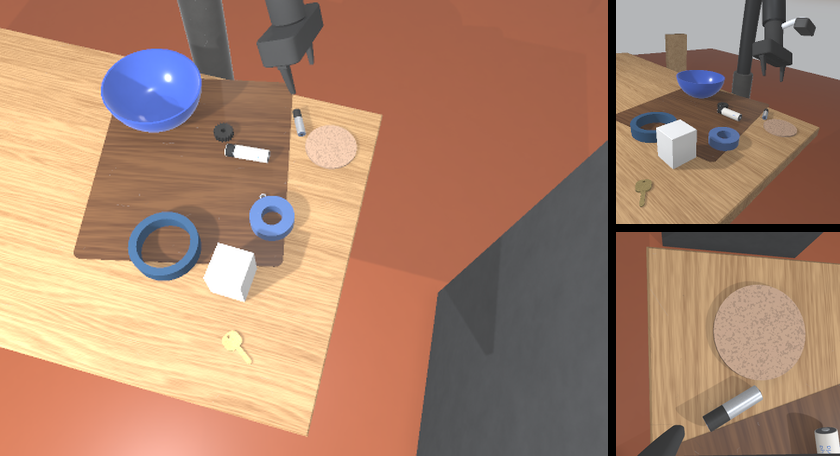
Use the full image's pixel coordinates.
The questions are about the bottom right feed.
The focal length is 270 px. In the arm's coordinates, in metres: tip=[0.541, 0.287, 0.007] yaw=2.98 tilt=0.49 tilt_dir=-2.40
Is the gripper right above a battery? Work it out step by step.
Battery: pixel (732, 408)
Going straight down, the gripper lands at: (737, 402)
Error right in the picture ≈ -0.003 m
Error up in the picture ≈ -0.004 m
Picture right, in the arm's axes = (cos(yaw), sin(yaw)) = (cos(2.98), sin(2.98)) = (-0.987, 0.161)
Picture up, in the arm's axes = (-sin(yaw), cos(yaw)) = (-0.161, -0.987)
Move = error right × picture right + error up × picture up = -0.003 × (-0.987, 0.161) + (-0.004) × (-0.161, -0.987) = (0.004, 0.003) m
New position = tip + move = (0.541, 0.287) + (0.004, 0.003) = (0.545, 0.290) m
Distance to move = √(0.004² + 0.003²) = 0.005 m
Lined up (within 0.02 m)? 0.005 < 0.02, so yes
